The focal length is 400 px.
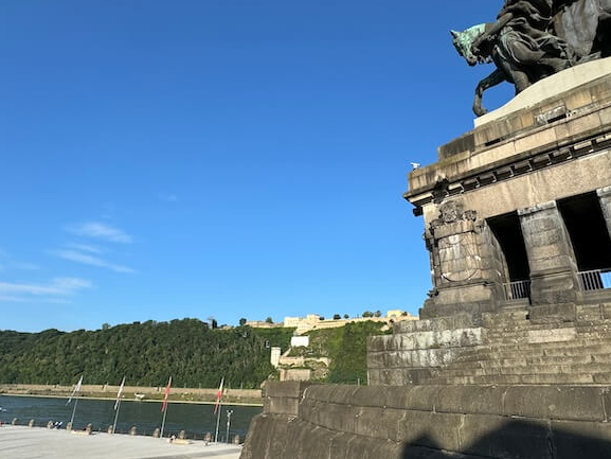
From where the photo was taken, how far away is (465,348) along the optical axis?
10416mm

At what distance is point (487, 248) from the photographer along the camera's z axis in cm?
1326

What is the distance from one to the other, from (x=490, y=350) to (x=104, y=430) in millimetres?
56099

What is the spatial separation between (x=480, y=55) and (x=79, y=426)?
69.9 metres

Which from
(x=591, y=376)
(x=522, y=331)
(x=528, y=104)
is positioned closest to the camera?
(x=591, y=376)

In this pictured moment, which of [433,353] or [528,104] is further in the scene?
[528,104]

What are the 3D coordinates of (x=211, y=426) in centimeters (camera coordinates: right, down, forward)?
(-1483, 3156, 6428)

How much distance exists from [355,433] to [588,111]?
12.3 meters

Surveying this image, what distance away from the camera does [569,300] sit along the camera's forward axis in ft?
36.4

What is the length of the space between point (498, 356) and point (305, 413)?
5124 mm

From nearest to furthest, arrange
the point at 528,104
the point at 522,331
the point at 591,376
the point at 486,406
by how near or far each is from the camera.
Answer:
the point at 486,406, the point at 591,376, the point at 522,331, the point at 528,104

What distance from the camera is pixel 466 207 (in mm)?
14043

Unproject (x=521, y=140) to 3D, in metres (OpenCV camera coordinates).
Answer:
(7.41, -3.01, 13.47)

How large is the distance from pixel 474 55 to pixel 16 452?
40687 millimetres

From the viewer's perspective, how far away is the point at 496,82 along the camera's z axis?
2021 centimetres

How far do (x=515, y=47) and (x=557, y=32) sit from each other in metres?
2.07

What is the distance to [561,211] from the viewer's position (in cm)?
1319

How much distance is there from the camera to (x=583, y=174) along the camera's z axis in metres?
11.9

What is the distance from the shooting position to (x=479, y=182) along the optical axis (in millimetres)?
13833

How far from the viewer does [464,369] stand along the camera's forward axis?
31.7 ft

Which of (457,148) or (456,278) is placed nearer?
(456,278)

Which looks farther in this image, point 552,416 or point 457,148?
point 457,148

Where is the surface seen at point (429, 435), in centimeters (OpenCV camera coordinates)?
(134, 220, 419)
